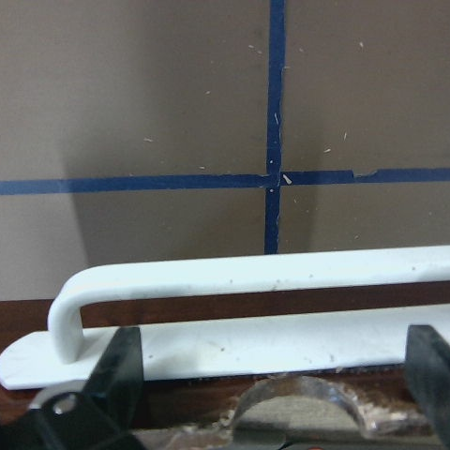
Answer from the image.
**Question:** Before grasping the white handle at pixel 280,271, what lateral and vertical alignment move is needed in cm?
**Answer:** right: 0.2 and up: 2.4

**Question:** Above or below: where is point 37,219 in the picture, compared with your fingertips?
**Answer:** above

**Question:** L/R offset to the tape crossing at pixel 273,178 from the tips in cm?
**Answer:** right: 0.7

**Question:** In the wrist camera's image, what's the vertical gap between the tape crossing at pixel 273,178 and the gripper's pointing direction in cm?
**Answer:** up: 4.0

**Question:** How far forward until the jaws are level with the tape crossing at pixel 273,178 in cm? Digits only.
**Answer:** 15.0

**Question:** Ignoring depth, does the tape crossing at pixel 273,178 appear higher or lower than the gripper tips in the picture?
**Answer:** higher

